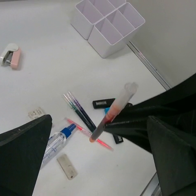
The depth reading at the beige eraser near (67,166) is 35.2 cm.
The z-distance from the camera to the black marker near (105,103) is 46.9 cm.
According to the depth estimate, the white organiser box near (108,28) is 54.6 cm from the camera.
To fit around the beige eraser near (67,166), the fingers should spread 2.3 cm.
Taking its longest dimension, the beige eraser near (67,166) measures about 5.6 cm.
